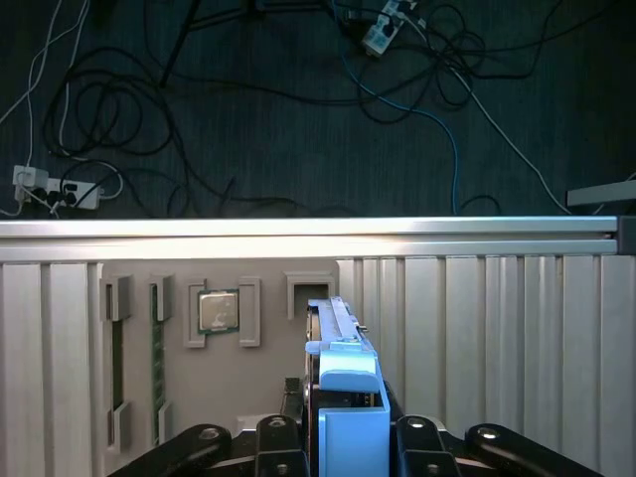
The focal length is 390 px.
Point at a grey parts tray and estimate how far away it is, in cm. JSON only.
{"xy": [269, 382], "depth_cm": 35.1}
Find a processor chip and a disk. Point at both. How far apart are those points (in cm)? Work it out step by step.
Processor chip: pixel (217, 311), depth ≈ 34.0 cm
Disk: pixel (343, 389), depth ≈ 11.7 cm
Difference in the image plane ≈ 9.6 cm
Depth difference = 34.0 - 11.7 = 22.3 cm
Straight-line distance = √(difference in the image plane² + depth difference²) = √(9.6² + 22.3²) = 24.3 cm
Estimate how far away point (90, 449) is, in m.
0.349
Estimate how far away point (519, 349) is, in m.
0.380
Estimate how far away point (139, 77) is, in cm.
116.4
